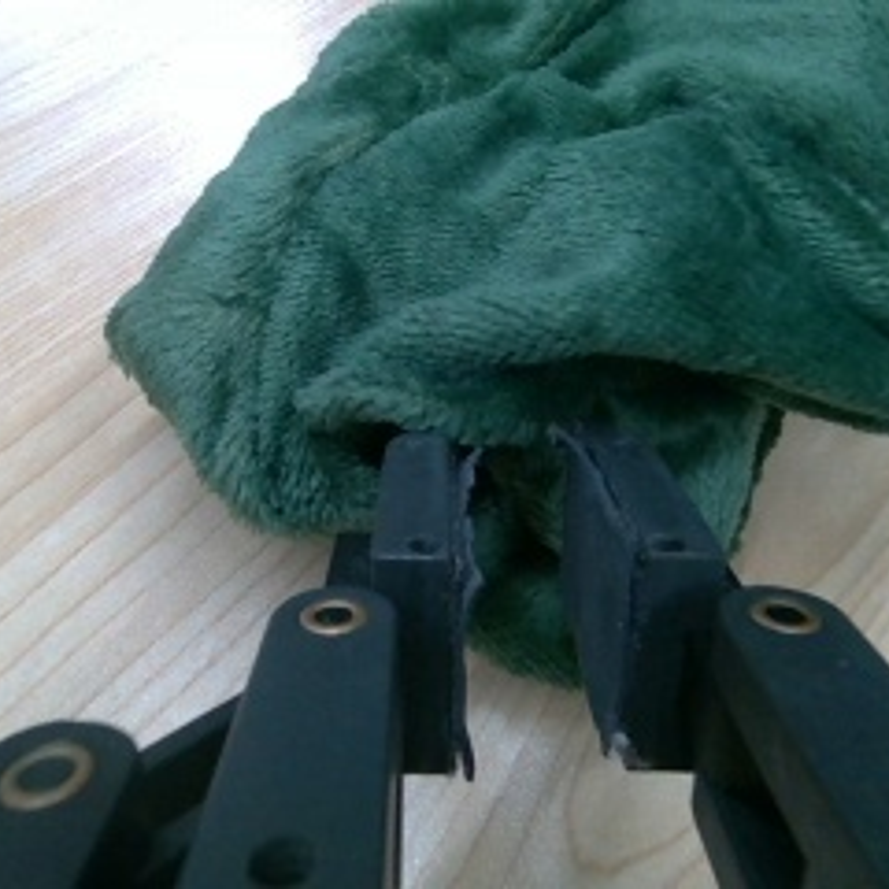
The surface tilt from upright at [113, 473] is 90 deg.
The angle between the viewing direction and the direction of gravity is 30 deg.
